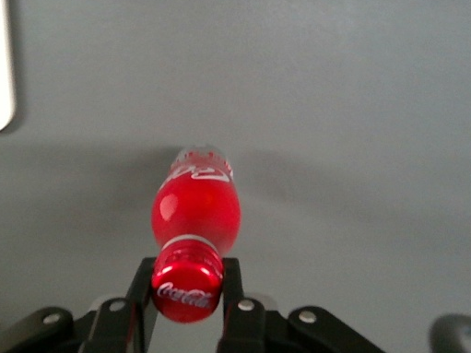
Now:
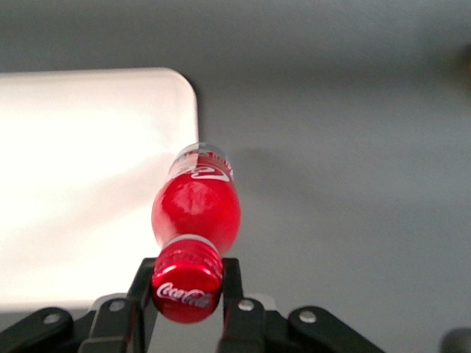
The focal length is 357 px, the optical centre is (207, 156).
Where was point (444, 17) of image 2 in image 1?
out of view
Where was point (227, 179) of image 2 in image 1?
moved
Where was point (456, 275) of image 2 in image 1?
[284, 131]
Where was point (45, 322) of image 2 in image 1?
on the gripper
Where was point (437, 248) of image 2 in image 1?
[264, 97]
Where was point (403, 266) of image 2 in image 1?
[224, 114]
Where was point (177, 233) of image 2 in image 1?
moved
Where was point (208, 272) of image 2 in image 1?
moved
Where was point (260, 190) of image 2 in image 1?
[67, 7]
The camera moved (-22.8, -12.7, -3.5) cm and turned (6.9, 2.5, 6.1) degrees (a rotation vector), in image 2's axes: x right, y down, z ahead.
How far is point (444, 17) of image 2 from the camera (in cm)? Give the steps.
In image 1: out of view, so can't triangulate
Depth ~ 38.5 cm
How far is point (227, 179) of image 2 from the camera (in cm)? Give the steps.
In image 1: it moved, so can't triangulate
Depth ~ 19.5 cm
